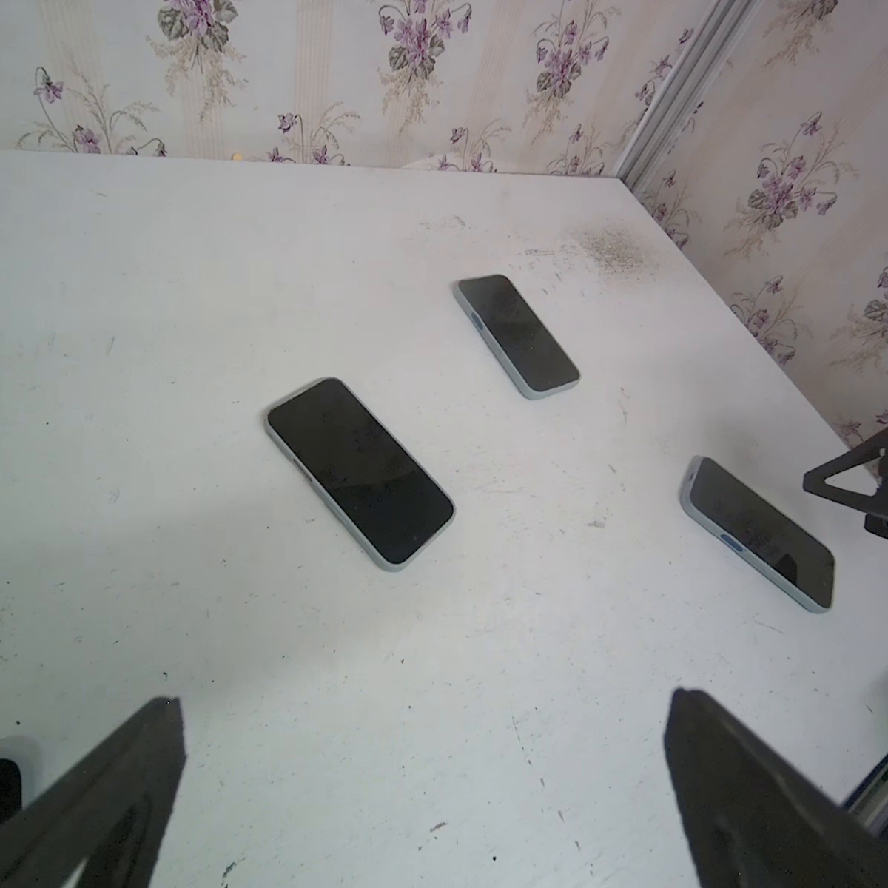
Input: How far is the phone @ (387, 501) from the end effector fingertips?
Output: 10.7 in
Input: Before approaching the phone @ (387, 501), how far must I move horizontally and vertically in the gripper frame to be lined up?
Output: 1.1 in left, 4.5 in down
